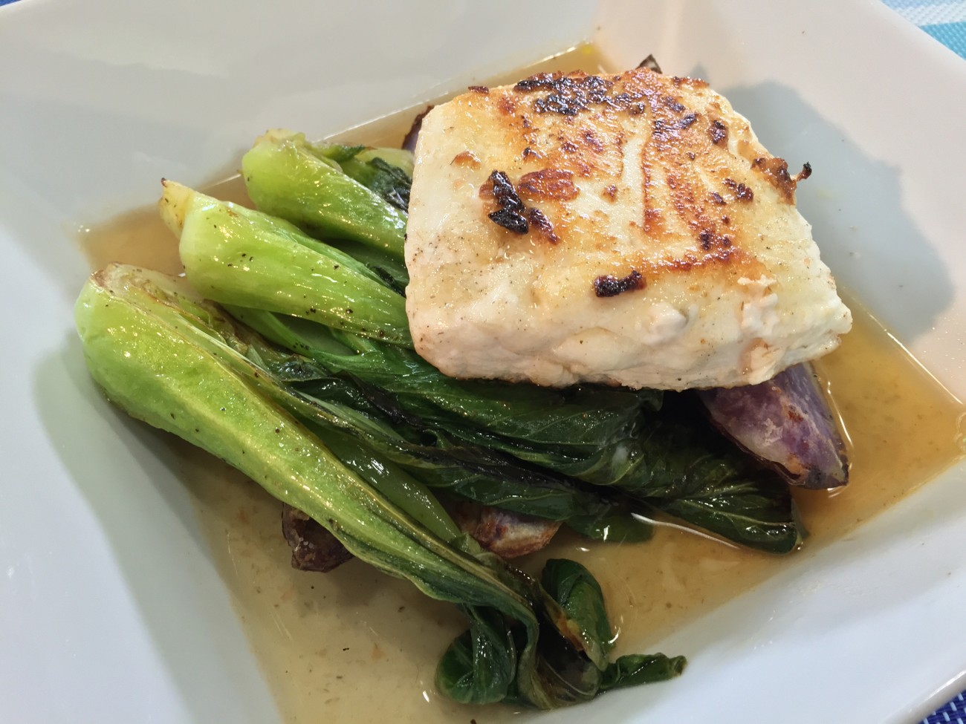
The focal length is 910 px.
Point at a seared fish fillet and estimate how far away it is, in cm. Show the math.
Location: (611, 238)
Edges: (409, 200), (831, 281)
Size in the image = √((831 − 409)² + (281 − 200)²) = 430 px
Actual size ≈ 7.8 cm
Distance = focal length × actual size ÷ size in the image = 910 × 7.8 ÷ 430 = 16.5 cm
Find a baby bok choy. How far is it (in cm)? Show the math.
Location: (470, 411)
Edges: (166, 218), (799, 537)
Size in the image = √((799 − 166)² + (537 − 218)²) = 709 px
Actual size ≈ 14.7 cm
Distance = focal length × actual size ÷ size in the image = 910 × 14.7 ÷ 709 = 18.9 cm
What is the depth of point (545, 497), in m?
0.186
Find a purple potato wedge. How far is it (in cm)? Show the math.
Location: (785, 427)
Edges: (701, 390), (846, 467)
Size in the image = √((846 − 701)² + (467 − 390)²) = 164 px
Actual size ≈ 3.4 cm
Distance = focal length × actual size ÷ size in the image = 910 × 3.4 ÷ 164 = 18.9 cm
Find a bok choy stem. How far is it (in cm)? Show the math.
Location: (302, 473)
Edges: (85, 289), (592, 695)
Size in the image = √((592 − 85)² + (695 − 289)²) = 650 px
Actual size ≈ 12.7 cm
Distance = focal length × actual size ÷ size in the image = 910 × 12.7 ÷ 650 = 17.8 cm
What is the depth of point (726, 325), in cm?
15.7
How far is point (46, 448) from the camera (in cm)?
16.7
